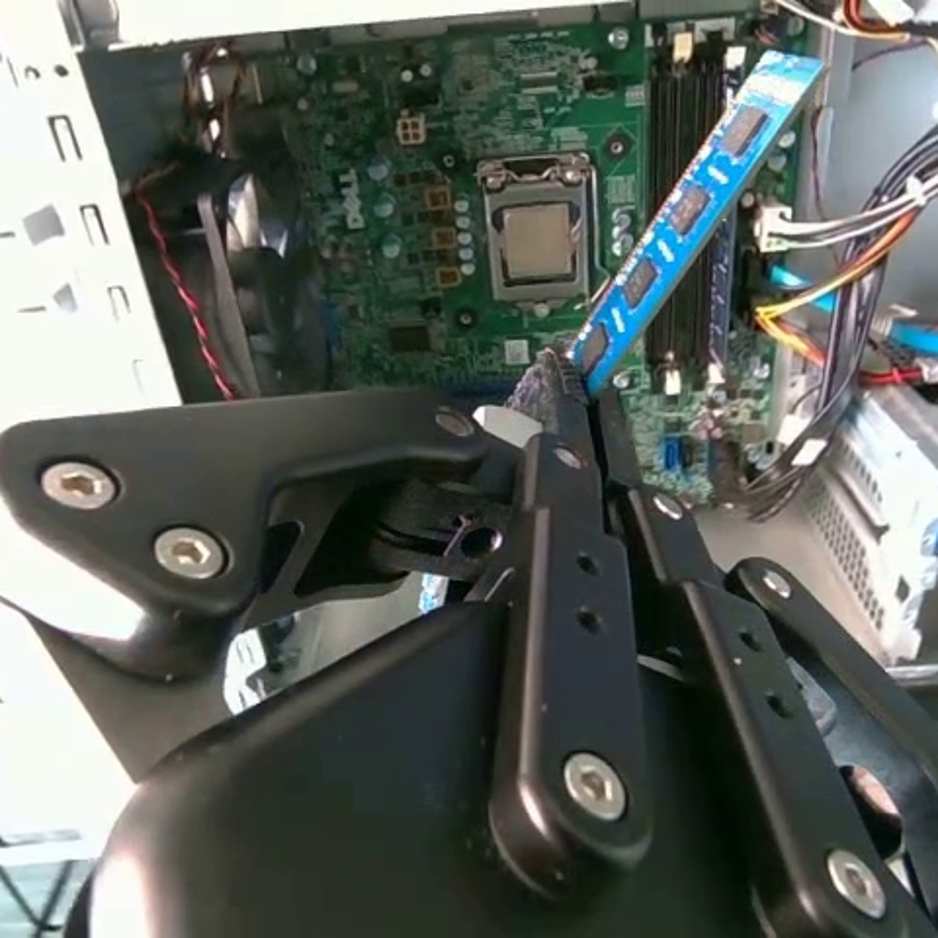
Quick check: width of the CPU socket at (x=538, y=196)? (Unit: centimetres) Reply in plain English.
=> The CPU socket at (x=538, y=196) is approximately 4.6 centimetres in width.
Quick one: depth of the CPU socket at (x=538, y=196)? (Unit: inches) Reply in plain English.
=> Along the camera's viewing axis, the CPU socket at (x=538, y=196) is 13.6 inches out.
